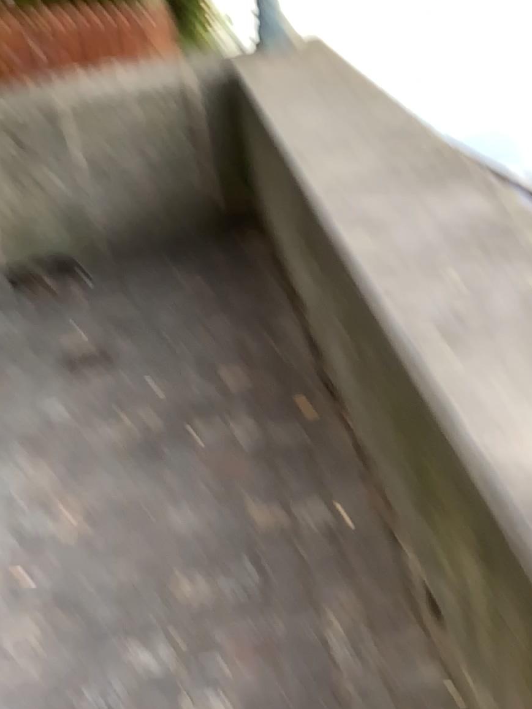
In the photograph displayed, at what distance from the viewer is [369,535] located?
2373 mm

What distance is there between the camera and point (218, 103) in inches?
169

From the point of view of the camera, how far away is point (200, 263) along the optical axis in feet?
13.8

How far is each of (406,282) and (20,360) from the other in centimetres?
217

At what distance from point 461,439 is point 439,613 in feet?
2.15

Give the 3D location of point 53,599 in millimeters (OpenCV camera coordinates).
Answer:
(-510, 587, 2383)

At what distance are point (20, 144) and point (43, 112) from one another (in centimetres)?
17

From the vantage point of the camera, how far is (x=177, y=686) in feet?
6.77

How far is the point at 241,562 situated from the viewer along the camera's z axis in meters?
2.38

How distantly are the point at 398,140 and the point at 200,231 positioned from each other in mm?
1891

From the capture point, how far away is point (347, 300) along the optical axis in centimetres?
208

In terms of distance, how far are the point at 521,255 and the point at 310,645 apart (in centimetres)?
92

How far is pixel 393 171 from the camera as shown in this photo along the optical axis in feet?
8.11

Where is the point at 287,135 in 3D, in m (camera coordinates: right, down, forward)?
(0.06, -0.66, 2.96)

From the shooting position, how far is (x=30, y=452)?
9.99 feet

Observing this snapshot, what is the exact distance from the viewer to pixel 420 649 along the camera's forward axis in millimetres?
2038

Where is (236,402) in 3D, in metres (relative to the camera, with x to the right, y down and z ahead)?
(-0.09, 0.15, 3.09)
